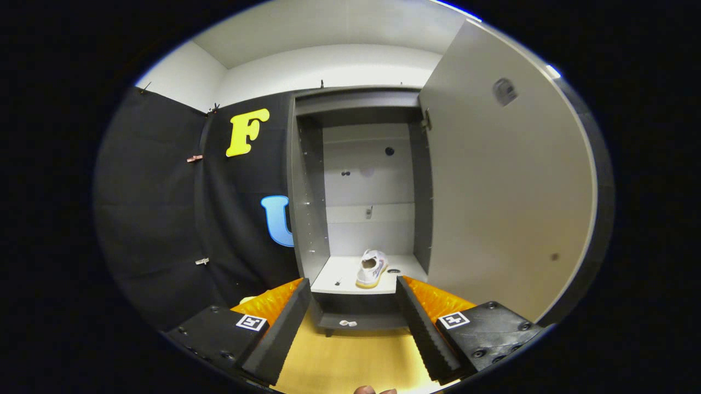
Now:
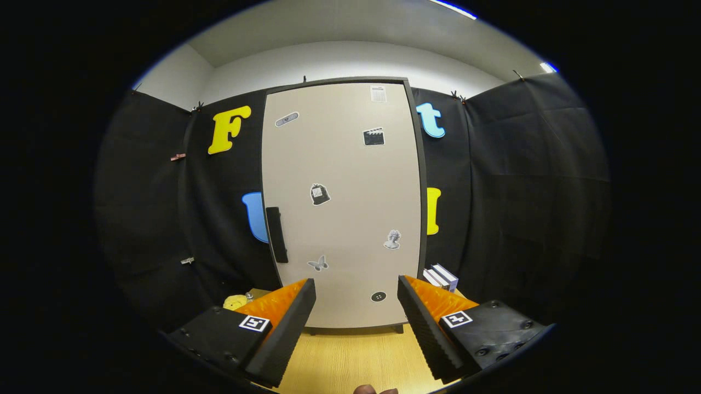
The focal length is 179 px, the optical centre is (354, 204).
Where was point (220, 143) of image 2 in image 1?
[238, 146]
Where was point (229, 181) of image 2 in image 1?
[248, 184]
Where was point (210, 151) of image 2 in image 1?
[228, 153]
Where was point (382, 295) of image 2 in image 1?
hidden
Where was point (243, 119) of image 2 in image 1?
[261, 122]
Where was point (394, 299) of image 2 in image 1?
hidden
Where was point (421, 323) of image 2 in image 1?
on the gripper
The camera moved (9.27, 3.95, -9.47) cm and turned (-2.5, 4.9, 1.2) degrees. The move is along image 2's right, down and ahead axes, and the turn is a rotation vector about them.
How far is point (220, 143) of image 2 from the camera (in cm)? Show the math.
In image 1: (238, 146)
Lens distortion: too large to triangulate
Depth ≈ 76.7 cm
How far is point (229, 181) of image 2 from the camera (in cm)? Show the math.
In image 1: (248, 184)
Lens distortion: too large to triangulate
Depth ≈ 80.8 cm
